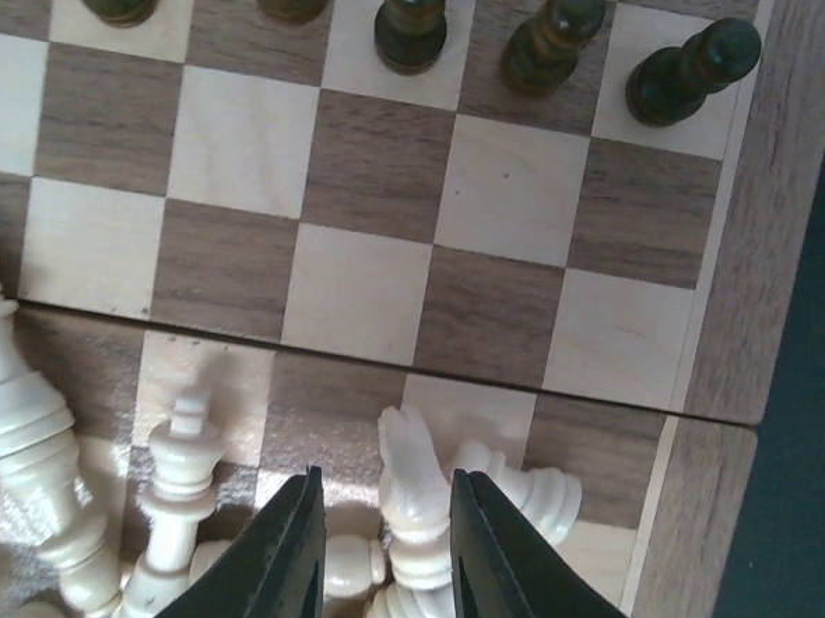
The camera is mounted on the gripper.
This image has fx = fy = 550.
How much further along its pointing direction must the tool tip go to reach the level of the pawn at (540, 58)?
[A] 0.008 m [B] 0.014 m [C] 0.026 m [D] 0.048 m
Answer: [D] 0.048 m
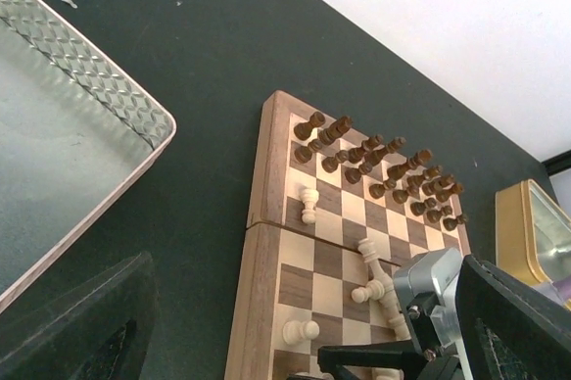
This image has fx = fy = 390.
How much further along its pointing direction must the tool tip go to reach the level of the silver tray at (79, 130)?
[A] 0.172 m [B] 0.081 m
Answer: [A] 0.172 m
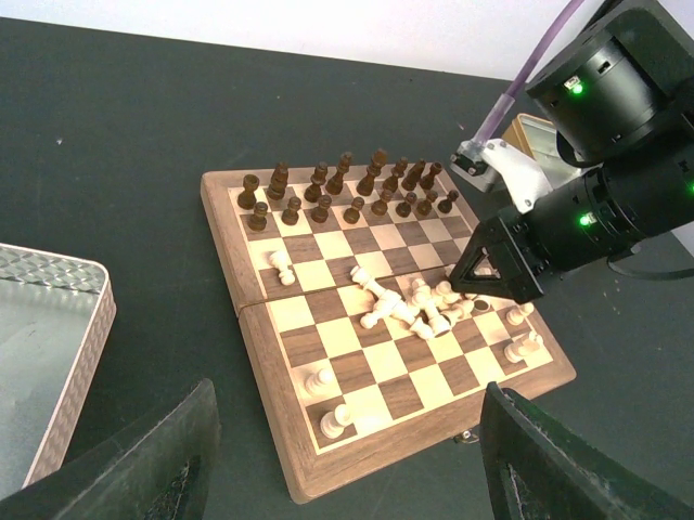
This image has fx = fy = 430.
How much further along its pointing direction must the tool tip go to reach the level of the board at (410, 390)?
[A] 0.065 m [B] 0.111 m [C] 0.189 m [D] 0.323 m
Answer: [C] 0.189 m
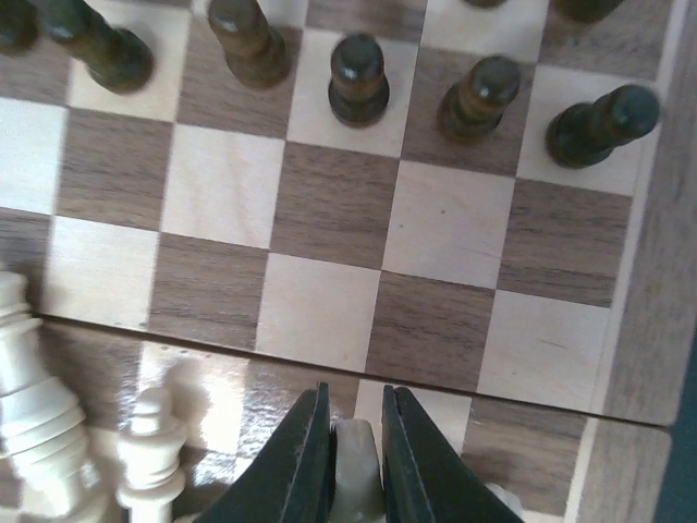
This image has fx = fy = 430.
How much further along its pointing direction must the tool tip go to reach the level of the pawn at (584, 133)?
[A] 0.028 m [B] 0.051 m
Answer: [A] 0.028 m
